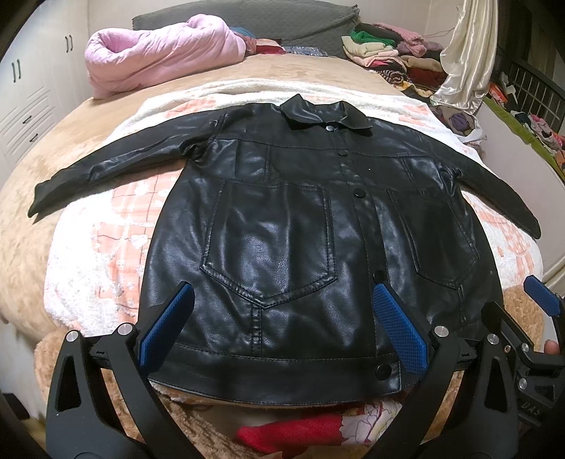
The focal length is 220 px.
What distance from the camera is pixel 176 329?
0.083 m

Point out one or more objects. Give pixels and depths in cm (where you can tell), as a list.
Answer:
- tan bed (32, 247)
- rolled pink quilt (159, 60): 68.4 cm
- jacket (283, 226): 24.2 cm

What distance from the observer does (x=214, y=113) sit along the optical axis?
37.5 cm

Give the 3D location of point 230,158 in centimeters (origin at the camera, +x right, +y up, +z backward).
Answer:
(-8.2, 10.1, -31.4)

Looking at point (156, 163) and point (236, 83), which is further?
point (236, 83)

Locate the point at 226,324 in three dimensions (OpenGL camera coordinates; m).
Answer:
(-0.052, -0.091, -0.178)

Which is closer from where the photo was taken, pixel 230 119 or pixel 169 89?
pixel 230 119

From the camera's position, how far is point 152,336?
0.207ft

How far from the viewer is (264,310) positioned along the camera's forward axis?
18.9cm

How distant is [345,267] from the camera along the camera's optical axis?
218 millimetres

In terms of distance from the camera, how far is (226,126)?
14.34 inches

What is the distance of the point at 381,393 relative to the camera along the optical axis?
133 millimetres

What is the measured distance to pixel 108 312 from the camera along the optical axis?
16.5cm

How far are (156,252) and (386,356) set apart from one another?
26.1 cm

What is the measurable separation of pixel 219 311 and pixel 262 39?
190.0cm

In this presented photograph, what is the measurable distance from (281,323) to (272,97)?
0.552 metres

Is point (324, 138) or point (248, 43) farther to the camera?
point (248, 43)

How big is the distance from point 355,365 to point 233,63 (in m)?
1.332
